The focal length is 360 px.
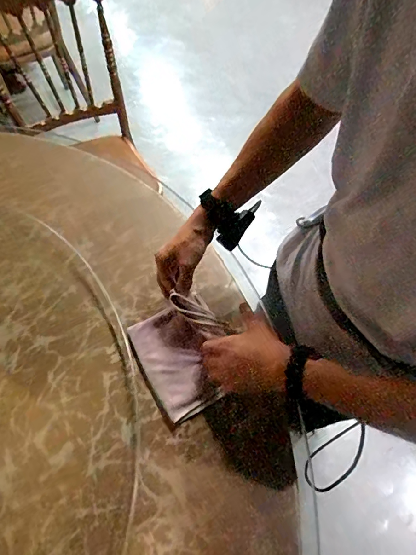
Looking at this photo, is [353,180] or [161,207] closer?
[353,180]

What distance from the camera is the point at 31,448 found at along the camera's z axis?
1.823 feet

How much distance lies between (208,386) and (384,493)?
1.053 m

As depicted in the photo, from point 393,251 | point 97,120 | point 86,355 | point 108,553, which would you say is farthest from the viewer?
point 97,120

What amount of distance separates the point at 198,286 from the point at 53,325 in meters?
0.270

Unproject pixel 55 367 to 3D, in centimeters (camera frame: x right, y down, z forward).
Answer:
(-25.8, 15.2, 61.6)

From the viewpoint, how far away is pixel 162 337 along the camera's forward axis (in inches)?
23.79

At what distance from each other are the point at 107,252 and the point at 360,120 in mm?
520

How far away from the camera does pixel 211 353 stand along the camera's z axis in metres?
0.548

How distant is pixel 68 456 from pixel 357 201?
53.8 centimetres

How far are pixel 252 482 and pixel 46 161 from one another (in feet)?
2.622

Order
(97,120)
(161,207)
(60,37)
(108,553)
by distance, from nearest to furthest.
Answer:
1. (108,553)
2. (161,207)
3. (60,37)
4. (97,120)

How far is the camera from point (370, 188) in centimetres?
37.9

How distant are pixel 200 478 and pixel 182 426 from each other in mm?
77

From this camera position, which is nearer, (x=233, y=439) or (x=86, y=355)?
(x=233, y=439)

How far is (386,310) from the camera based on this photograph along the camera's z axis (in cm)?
38.3

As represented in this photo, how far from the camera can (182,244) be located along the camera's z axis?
556mm

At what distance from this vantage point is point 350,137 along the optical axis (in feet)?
1.284

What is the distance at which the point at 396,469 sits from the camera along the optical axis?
1264 mm

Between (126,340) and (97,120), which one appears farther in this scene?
(97,120)

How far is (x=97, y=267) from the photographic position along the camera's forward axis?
0.713 metres

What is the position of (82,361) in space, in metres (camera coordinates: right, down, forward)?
(-0.213, 0.142, 0.620)

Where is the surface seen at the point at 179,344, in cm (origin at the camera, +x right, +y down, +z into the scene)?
(-4.8, 11.1, 60.2)
